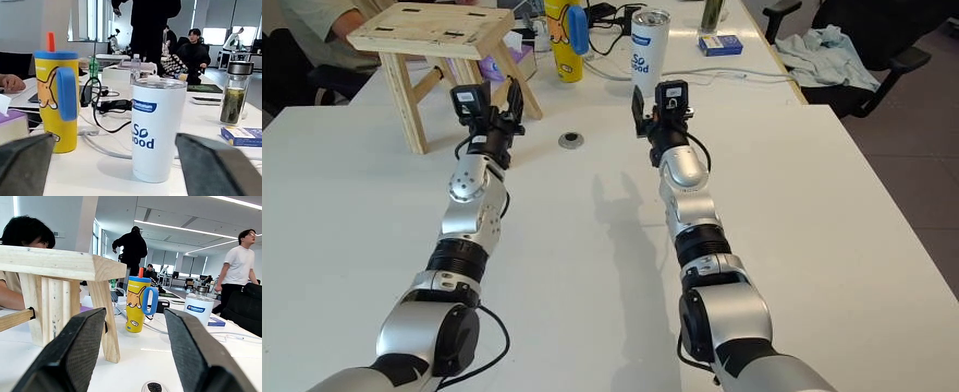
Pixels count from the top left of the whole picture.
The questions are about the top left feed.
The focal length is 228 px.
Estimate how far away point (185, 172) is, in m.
0.091
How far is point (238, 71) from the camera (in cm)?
60.0
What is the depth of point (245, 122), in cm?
70.7
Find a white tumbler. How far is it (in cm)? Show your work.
Location: (157, 130)
Endpoints: (146, 182), (161, 78)
Span in the image = sqrt((161 - 146)^2 + (182 - 78)^2) = 105 px
Actual span: about 17.5 cm
Distance = focal length * actual span / span in the image = 228 * 17.5 / 105 = 38.0 cm
